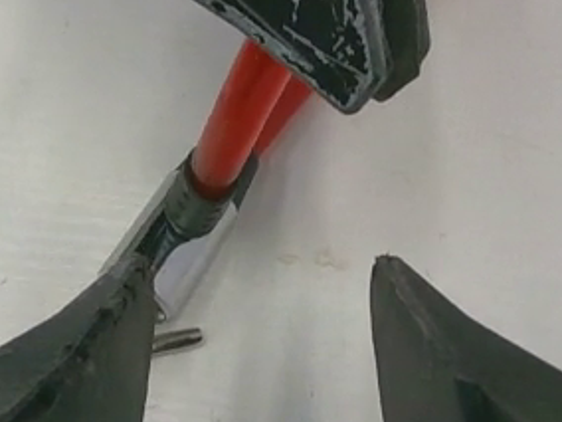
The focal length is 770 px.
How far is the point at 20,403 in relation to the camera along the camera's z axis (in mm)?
79

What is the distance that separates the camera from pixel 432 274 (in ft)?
0.844

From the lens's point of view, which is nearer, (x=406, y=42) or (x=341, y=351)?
(x=406, y=42)

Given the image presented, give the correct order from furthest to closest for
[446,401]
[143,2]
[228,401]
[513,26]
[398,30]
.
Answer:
[513,26] > [143,2] > [228,401] > [398,30] > [446,401]

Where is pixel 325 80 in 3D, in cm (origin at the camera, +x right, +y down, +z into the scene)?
(0.8, -2.5, 14.5)

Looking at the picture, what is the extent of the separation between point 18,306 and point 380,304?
131 millimetres

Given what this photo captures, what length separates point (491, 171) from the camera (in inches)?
10.88

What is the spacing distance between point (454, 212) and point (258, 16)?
0.466 ft

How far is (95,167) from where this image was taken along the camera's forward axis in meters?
0.247

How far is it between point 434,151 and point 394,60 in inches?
4.83

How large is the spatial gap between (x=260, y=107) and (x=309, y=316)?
91 millimetres

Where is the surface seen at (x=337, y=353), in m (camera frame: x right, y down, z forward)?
(0.017, 0.044, 0.242)

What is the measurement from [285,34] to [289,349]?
120mm

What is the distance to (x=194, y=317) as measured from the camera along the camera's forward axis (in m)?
0.236

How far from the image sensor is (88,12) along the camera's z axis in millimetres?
267

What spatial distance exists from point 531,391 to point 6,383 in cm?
5.8

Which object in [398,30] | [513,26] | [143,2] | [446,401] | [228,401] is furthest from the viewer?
[513,26]

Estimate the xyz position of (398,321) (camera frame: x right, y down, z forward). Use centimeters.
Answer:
(1.8, 1.7, 11.8)

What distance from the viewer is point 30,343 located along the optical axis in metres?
0.100

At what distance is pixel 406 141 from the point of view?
0.898 feet

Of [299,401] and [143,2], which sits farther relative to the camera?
[143,2]

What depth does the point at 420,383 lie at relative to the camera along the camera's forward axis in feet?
0.339

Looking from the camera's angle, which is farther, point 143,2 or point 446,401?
point 143,2
